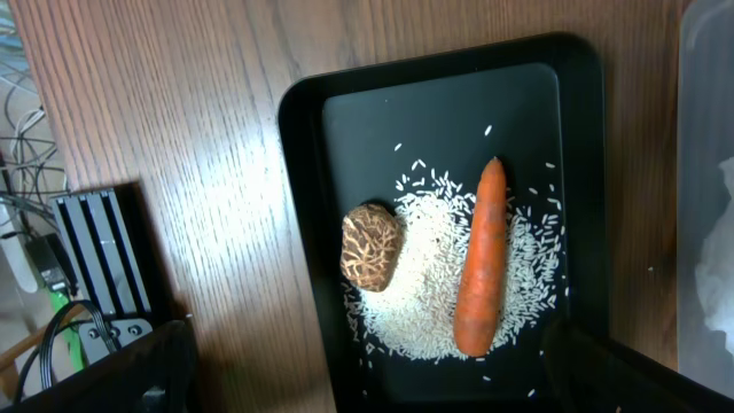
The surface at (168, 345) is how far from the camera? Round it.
In camera coordinates, the surface at (168, 345) has a depth of 8 cm.

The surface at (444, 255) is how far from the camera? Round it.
In camera coordinates, the surface at (444, 255) has a depth of 27 cm.

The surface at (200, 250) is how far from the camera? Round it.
In camera coordinates, the surface at (200, 250) has a depth of 30 cm.

